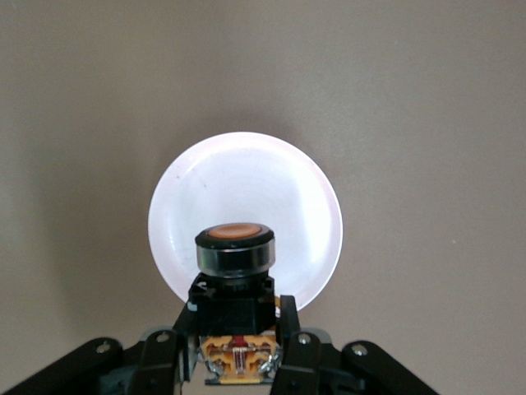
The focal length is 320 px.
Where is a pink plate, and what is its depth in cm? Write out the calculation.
Pixel: (270, 189)
Endpoints: (149, 211), (342, 225)
Apparent size = sqrt((342 - 149)^2 + (225 - 211)^2) = 194 px
True size ≈ 18.6 cm
Depth = focal length * true size / apparent size = 320 * 18.6 / 194 = 30.7 cm
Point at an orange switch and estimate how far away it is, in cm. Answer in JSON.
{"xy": [236, 262], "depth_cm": 13.3}
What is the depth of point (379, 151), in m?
0.296
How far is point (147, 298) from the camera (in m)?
0.333
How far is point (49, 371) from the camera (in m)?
0.099
